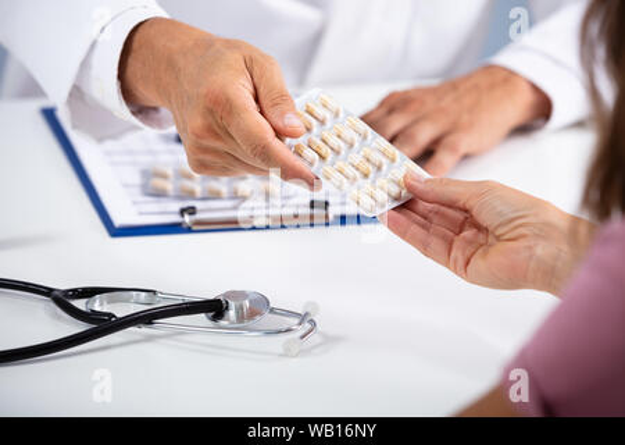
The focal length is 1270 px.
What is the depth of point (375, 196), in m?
0.986
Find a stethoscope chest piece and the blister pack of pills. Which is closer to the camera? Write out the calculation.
Stethoscope chest piece: pixel (240, 309), depth ≈ 91.2 cm
Blister pack of pills: pixel (352, 155), depth ≈ 101.6 cm
Depths: 91.2 < 101.6
Answer: stethoscope chest piece
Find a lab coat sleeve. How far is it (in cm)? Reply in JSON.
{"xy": [107, 73], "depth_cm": 110.5}
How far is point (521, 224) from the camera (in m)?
0.927
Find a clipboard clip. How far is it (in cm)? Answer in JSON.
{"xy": [261, 220], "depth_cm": 106.0}
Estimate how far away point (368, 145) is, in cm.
103.2
